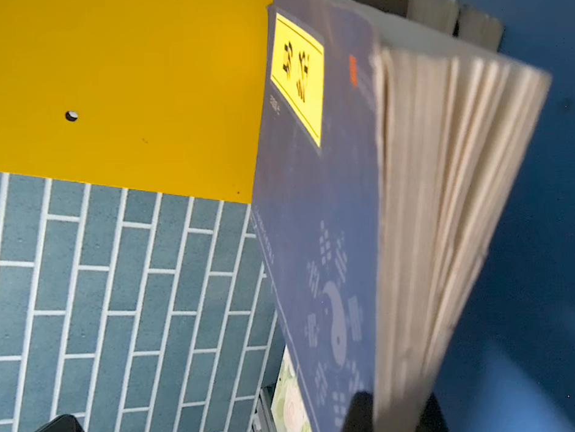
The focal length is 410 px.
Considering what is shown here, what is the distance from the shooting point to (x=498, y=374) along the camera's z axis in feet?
0.350

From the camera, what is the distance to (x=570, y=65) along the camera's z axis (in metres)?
0.088

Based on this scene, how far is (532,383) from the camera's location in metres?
0.096

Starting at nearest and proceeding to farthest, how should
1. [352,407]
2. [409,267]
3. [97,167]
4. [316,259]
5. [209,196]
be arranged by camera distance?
[409,267], [352,407], [316,259], [97,167], [209,196]

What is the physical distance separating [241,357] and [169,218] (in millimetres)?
258

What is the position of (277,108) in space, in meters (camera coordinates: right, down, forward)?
(-0.004, -0.054, 0.224)

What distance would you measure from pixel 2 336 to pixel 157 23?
21.08 inches

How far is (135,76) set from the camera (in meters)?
0.267

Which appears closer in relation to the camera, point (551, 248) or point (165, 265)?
point (551, 248)

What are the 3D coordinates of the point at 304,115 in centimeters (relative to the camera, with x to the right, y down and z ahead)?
(0.8, -3.5, 15.8)

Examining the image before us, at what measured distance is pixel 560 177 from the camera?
91mm

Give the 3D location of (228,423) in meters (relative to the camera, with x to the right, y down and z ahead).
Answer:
(-0.088, 0.331, 0.793)

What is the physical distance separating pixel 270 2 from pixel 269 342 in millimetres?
592

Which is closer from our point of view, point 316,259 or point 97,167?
point 316,259

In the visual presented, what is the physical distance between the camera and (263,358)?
2.518 feet

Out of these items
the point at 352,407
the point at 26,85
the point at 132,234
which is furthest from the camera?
the point at 132,234

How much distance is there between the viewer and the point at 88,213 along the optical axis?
2.031 ft

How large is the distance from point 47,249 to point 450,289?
0.640 metres

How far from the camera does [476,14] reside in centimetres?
10.7

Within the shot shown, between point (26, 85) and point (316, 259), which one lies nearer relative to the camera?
point (316, 259)

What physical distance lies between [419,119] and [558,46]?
0.212 feet

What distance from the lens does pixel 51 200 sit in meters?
0.604
